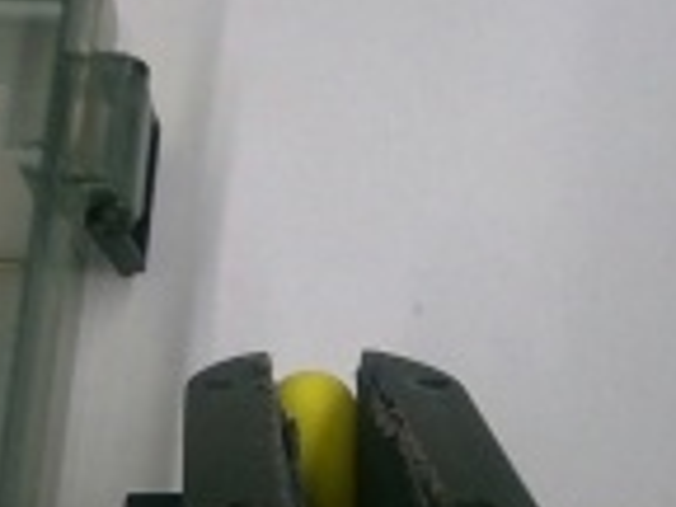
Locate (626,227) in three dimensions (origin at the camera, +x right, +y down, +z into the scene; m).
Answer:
(0.049, -0.004, 0.184)

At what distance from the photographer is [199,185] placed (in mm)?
180

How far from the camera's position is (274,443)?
8.3 cm

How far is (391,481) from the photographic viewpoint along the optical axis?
3.20 inches

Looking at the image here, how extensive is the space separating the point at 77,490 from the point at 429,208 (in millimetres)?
77

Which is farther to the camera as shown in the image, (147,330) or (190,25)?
(190,25)

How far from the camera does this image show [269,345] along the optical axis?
0.171 metres

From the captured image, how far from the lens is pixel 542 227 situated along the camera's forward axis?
0.182 metres

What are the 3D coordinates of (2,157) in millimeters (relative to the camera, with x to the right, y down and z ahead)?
(-44, -13, 132)

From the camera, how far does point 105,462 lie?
16.2cm

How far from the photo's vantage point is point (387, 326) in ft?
0.571

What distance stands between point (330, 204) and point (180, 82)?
0.035m

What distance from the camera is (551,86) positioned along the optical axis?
0.191 metres

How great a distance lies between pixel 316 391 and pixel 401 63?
11.0cm

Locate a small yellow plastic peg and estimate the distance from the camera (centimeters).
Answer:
(312, 429), 9.0 centimeters

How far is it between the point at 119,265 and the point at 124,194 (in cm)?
1.9
